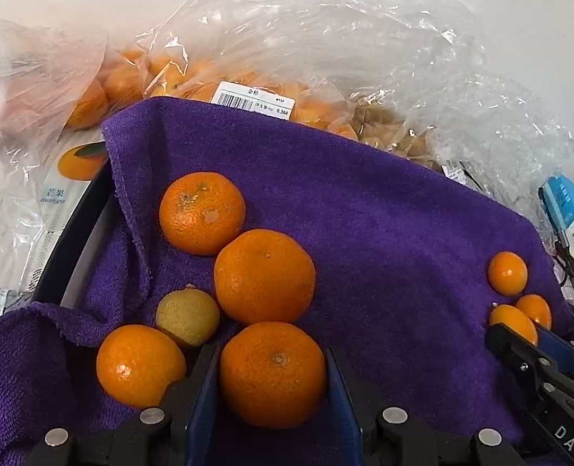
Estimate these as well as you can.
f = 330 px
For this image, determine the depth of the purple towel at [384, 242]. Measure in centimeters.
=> roughly 20.1 centimeters
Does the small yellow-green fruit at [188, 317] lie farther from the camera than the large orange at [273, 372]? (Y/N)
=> Y
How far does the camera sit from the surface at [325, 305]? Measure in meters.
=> roughly 0.157 meters
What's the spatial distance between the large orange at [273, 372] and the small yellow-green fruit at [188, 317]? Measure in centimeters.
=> roughly 4.1 centimeters
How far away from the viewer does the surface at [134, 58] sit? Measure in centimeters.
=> roughly 21.6 centimeters
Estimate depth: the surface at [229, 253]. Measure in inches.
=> roughly 4.9 inches
